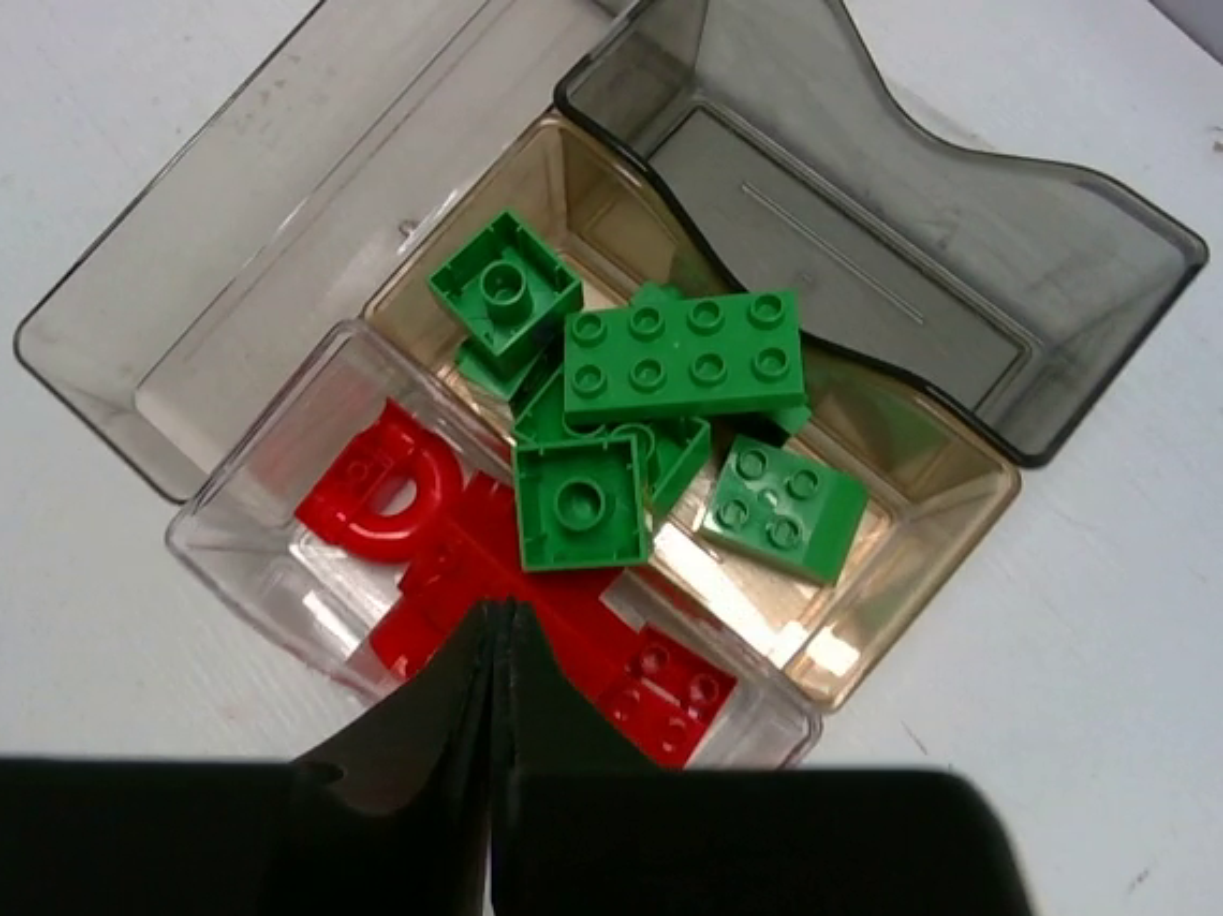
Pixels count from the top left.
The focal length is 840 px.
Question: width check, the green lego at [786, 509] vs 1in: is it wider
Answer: Yes

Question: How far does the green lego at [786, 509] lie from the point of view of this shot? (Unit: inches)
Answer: The z-distance from the camera to the green lego at [786, 509] is 9.9in.

